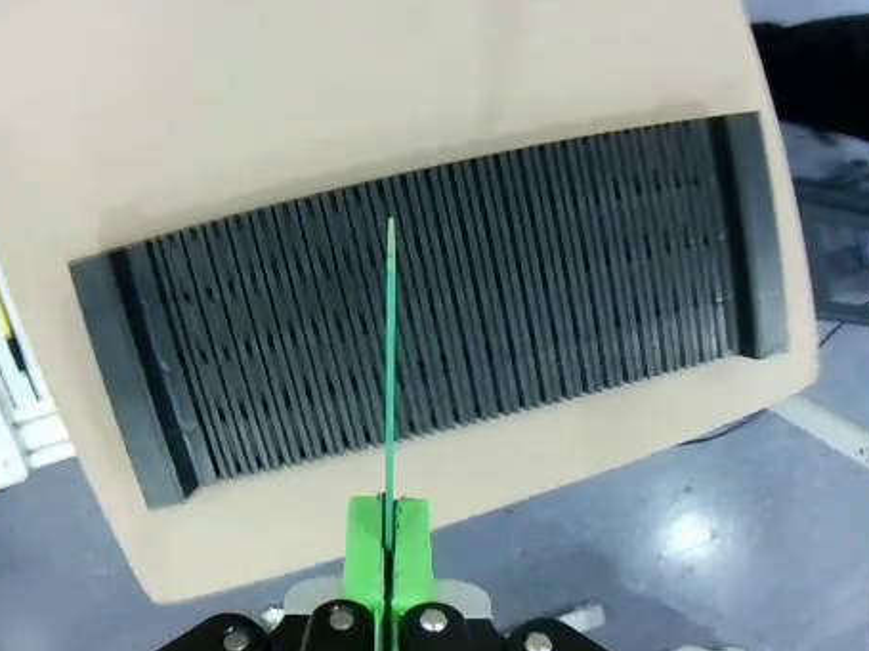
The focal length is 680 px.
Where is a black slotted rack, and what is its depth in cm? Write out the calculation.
Pixel: (434, 325)
Opposite edges: (408, 172), (471, 423)
Size in the image = √((471 − 408)² + (423 − 172)²) = 259 px
Real size ≈ 17.8 cm
Depth = focal length × real size ÷ size in the image = 680 × 17.8 ÷ 259 = 46.7 cm
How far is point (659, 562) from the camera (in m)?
1.566
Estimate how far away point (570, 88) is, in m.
0.445
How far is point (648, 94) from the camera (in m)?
0.446
